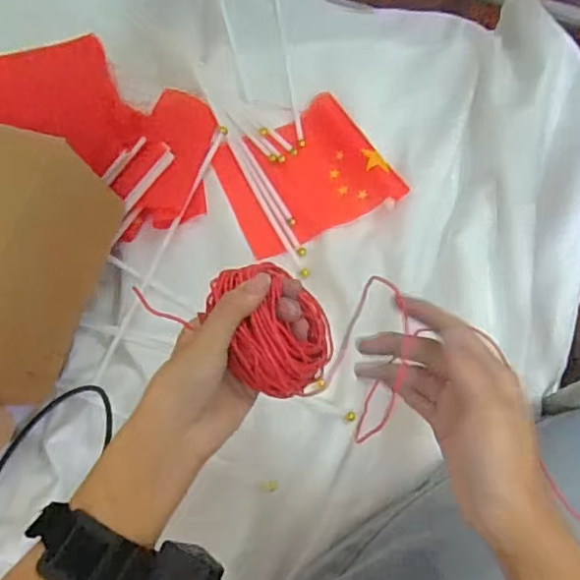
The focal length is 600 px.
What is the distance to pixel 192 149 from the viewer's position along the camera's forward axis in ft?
1.928

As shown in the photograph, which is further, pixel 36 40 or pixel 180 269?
pixel 36 40

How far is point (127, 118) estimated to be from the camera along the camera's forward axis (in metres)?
0.616

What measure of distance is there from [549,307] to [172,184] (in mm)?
369

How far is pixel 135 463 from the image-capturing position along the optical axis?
13.11 inches

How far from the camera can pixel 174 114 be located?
2.026ft

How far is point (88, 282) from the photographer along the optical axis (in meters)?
0.553

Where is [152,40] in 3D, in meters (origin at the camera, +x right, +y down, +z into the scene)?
(-0.158, -0.288, 0.688)

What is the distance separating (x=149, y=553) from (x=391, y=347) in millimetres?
177

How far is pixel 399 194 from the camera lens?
0.565m

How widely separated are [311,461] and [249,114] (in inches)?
13.73

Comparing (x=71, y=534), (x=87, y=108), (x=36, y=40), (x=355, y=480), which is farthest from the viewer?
(x=36, y=40)

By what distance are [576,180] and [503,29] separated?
20.8 cm

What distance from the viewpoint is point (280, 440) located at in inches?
19.89

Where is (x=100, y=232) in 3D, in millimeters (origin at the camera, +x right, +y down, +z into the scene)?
(-177, -54, 559)

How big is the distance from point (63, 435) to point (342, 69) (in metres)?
0.454

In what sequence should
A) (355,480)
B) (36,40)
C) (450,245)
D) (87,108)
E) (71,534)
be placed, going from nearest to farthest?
(71,534) < (355,480) < (450,245) < (87,108) < (36,40)

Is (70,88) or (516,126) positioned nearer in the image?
(516,126)

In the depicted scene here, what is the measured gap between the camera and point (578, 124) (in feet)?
1.907

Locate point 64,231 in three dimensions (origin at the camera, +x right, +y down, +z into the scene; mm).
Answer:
(-203, -53, 536)

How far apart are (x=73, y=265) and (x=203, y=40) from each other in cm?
31.2

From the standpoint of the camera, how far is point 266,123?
23.94 inches

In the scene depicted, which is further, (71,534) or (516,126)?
(516,126)
